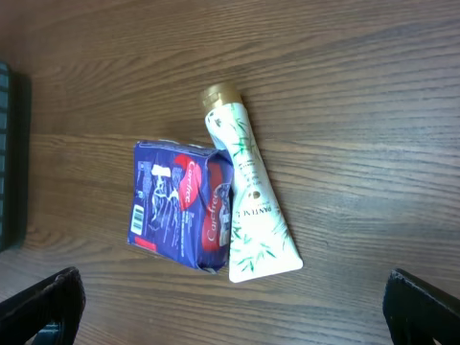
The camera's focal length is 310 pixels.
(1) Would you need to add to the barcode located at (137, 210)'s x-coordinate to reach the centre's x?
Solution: Yes
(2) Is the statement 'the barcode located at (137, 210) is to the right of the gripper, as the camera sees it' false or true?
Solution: False
